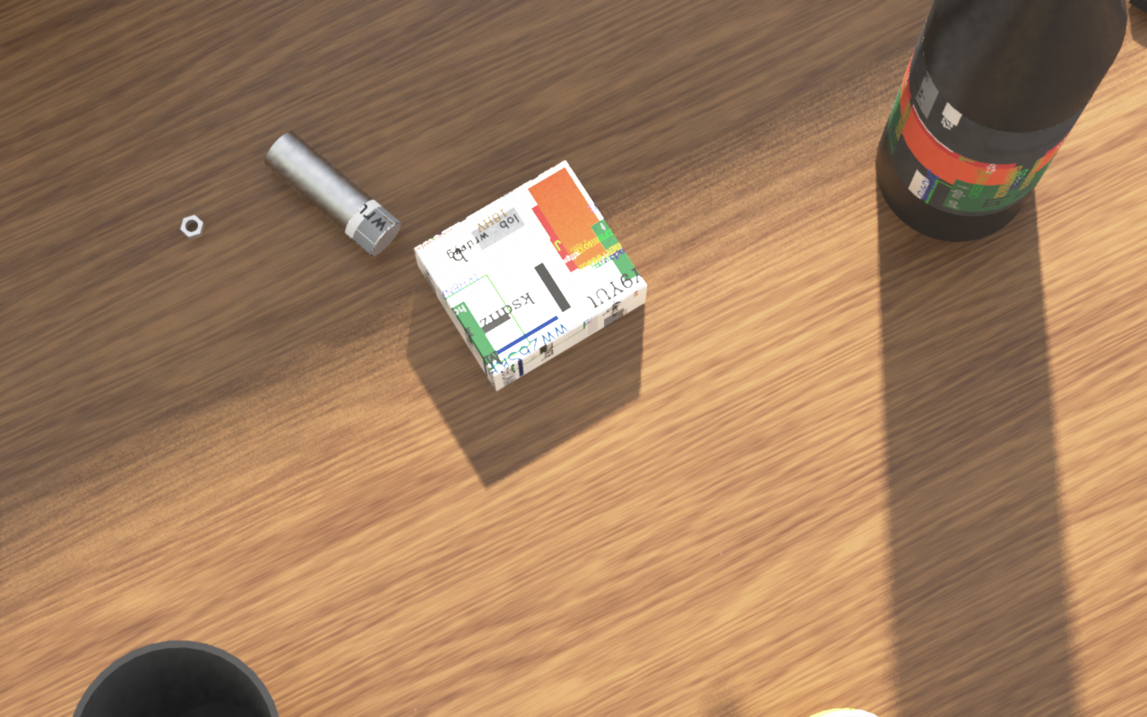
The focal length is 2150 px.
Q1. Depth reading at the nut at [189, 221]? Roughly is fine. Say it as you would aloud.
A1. one hundred three centimetres

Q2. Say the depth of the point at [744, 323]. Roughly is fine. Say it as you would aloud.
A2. one hundred two centimetres

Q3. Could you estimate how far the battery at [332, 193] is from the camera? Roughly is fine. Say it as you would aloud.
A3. one hundred one centimetres

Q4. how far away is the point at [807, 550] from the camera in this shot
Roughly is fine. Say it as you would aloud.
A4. ninety-nine centimetres

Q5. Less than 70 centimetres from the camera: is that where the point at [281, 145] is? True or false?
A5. false

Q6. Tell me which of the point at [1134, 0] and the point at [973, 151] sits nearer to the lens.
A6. the point at [973, 151]

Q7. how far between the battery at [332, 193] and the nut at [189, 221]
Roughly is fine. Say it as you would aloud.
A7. seven centimetres

